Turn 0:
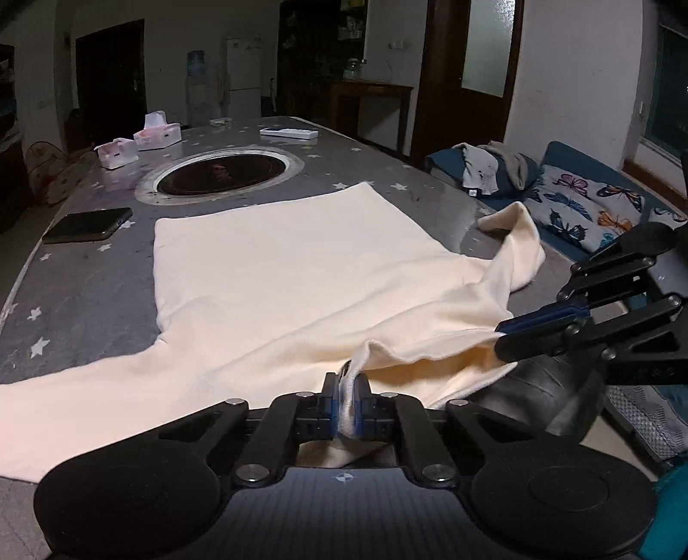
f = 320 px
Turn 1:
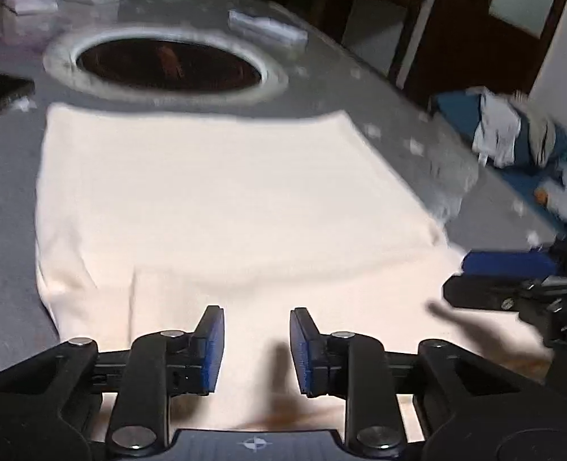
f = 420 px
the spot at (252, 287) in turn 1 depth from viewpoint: 0.213m
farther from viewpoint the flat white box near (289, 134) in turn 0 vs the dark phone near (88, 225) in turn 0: The flat white box
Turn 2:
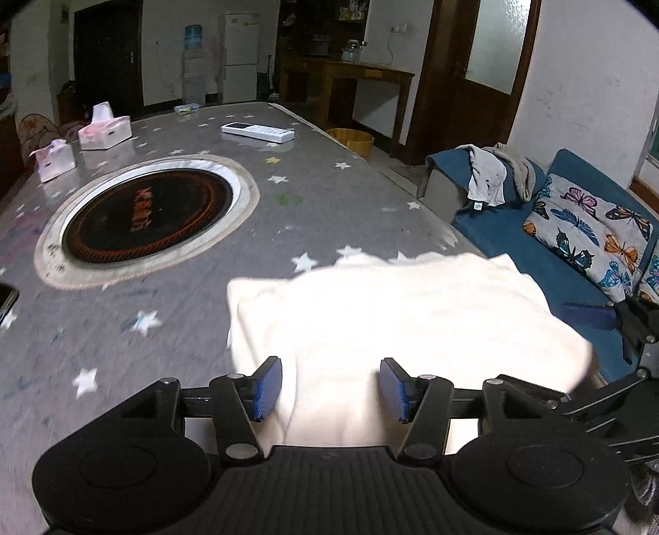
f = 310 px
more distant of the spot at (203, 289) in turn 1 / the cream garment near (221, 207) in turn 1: The cream garment near (221, 207) in turn 1
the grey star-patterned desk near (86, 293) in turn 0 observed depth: 0.244m
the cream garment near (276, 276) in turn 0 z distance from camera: 0.270m
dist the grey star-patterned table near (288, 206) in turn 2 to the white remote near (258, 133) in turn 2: 0.266m
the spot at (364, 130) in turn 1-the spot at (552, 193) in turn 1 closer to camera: The spot at (364, 130) in turn 1
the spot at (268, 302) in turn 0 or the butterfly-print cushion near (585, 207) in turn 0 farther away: The butterfly-print cushion near (585, 207) in turn 0
